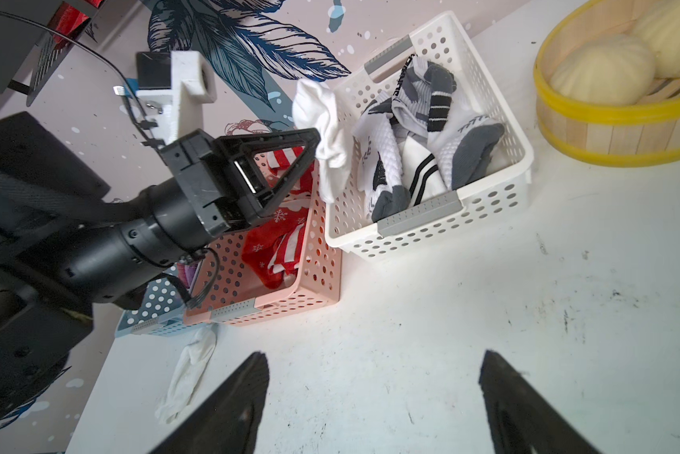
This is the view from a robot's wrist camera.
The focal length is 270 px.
how far to the yellow-rimmed wooden tub located at column 608, row 112 from gripper tips in each direction
(in centimetres) Answer in a sentence.
To land the fingertips on the yellow-rimmed wooden tub located at column 608, row 112, translate the gripper 18.8 centimetres right, 5.9 centimetres up and 16.4 centimetres forward.

how far to the plain white sock located at column 325, row 142 from gripper tips in each direction
(in centimetres) Answer in a sentence.
To land the fingertips on the plain white sock located at column 325, row 142, translate the gripper 4.3 centimetres left, 3.3 centimetres up and 17.7 centimetres forward.

How far should I advance the hand so its fingertips are level with the pink basket located at column 278, row 295, in centimetres? Answer in a sentence.
Ignoring sideways offset, the pink basket located at column 278, row 295 is ahead of the fingertips along the gripper's pointing direction by 15.4 centimetres.

In 3D, how far are the fingertips from the white basket located at column 485, row 208, in centimetres? Answer in a sentence.
The gap from the gripper tips to the white basket located at column 485, row 208 is around 20.6 centimetres.

